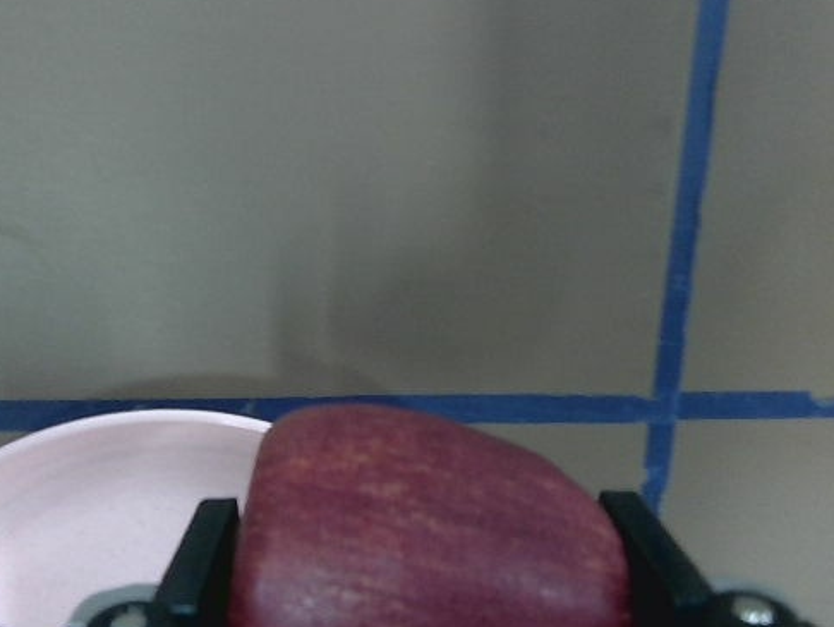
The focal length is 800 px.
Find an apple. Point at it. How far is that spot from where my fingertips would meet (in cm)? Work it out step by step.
Where the fingertips would meet: at (416, 537), depth ≈ 15.9 cm
Apple: at (431, 603), depth ≈ 12.5 cm
Ahead = object depth - fingertip depth = 12.5 - 15.9 = -3.4 cm
Right of the fingertips ≈ 0.0 cm
Down from the fingertips ≈ 0.2 cm
Straight-line distance = √(ahead² + right² + down²) = √((-3.4)² + 0.0² + 0.2²) = 3.4 cm
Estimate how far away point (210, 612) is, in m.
0.122
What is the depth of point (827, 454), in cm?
28.2
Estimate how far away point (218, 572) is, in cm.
12.8
